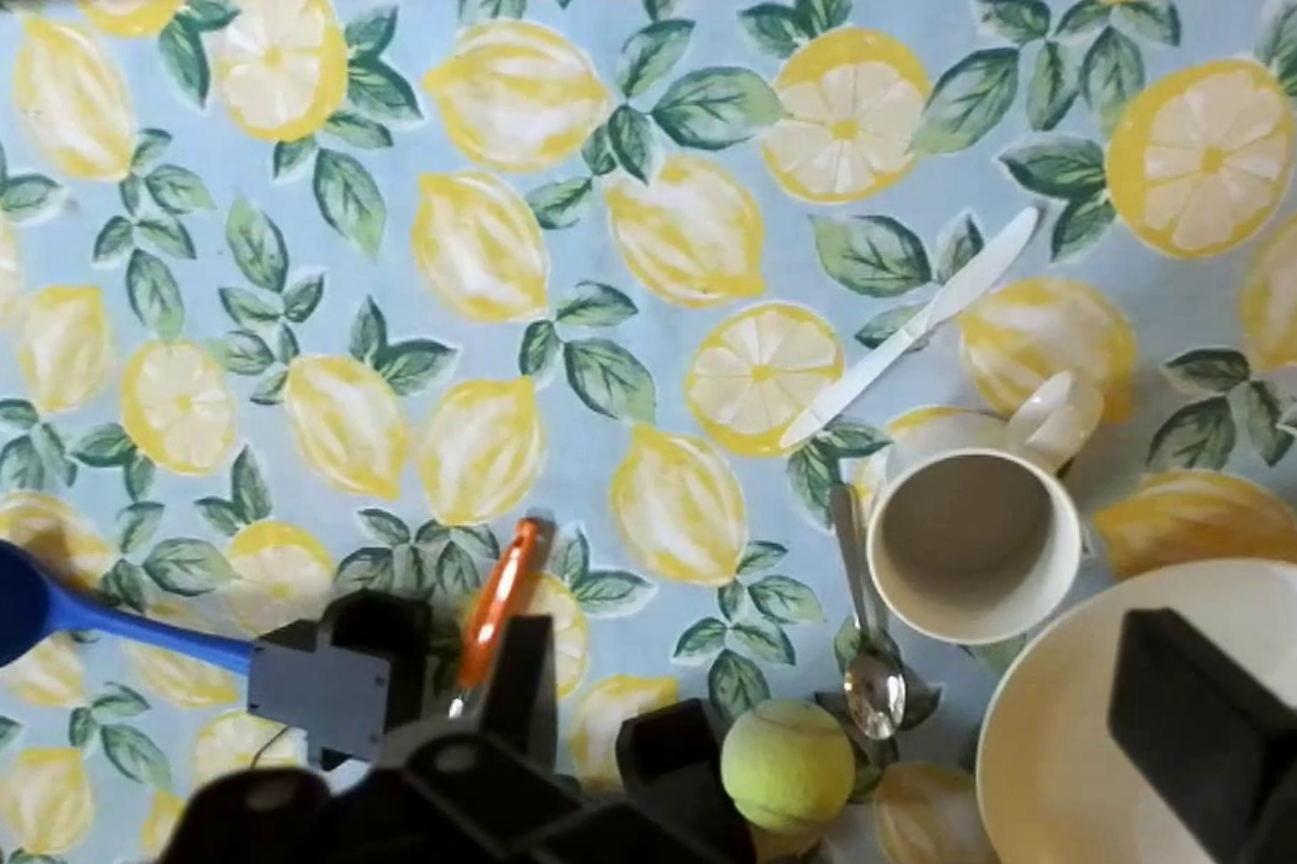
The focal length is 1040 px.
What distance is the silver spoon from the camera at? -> The camera sees the silver spoon at a depth of 20.6 inches.
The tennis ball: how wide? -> For the tennis ball, the width is 2.5 inches.
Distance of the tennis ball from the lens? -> The estimated depth of the tennis ball from the camera is 19.6 inches.
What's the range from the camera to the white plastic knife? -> In this image, the depth of the white plastic knife is roughly 19.4 inches.
